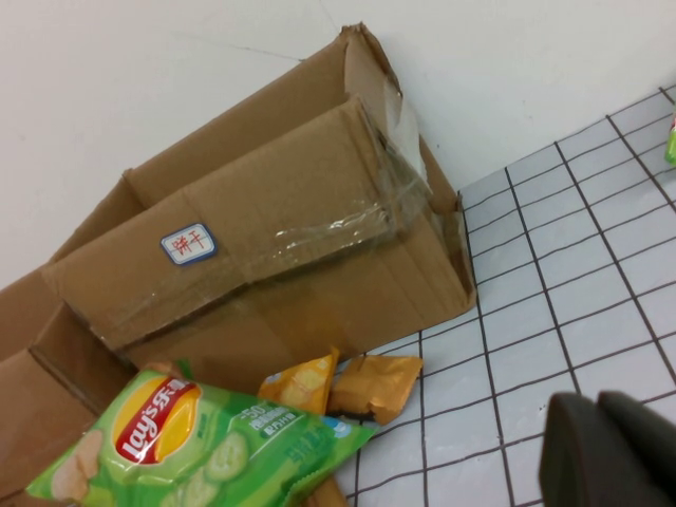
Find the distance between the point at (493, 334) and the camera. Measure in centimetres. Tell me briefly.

The distance between the lens and the point at (493, 334) is 44.6 cm.

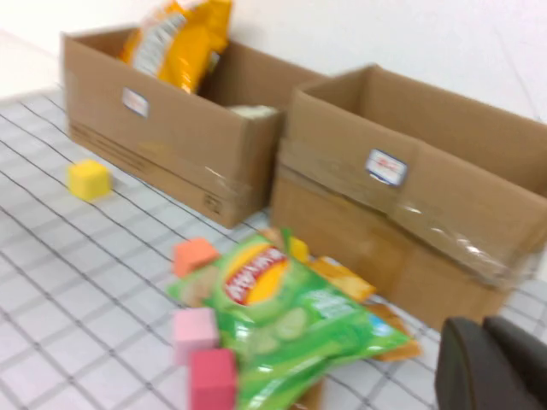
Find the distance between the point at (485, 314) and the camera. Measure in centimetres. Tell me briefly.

The distance between the lens and the point at (485, 314) is 49.5 cm.

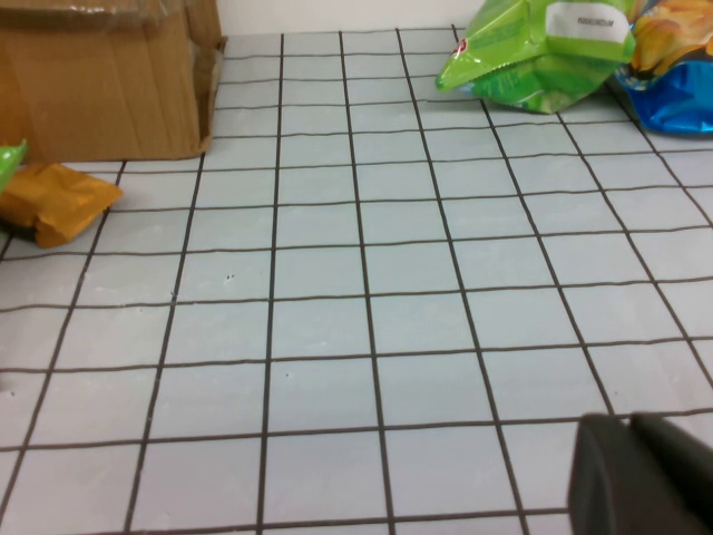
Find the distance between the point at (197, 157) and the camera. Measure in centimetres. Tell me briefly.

The distance between the lens and the point at (197, 157) is 43.7 cm.

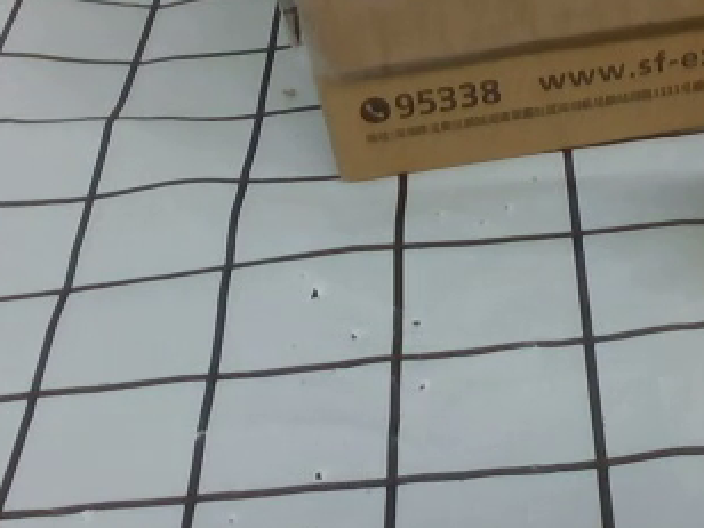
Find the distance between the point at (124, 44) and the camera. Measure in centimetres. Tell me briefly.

The distance between the lens and the point at (124, 44) is 49.9 cm.

